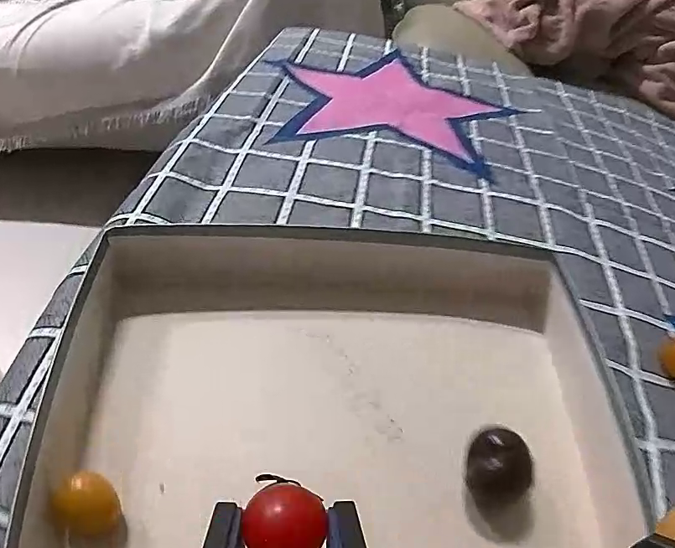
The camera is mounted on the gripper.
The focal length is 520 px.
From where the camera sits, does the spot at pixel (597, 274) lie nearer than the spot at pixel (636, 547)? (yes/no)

no

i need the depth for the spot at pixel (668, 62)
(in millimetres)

774

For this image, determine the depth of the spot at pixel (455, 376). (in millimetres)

213

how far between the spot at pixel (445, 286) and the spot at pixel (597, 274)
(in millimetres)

116

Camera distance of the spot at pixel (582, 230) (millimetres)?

316

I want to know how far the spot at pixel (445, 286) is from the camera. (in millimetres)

238

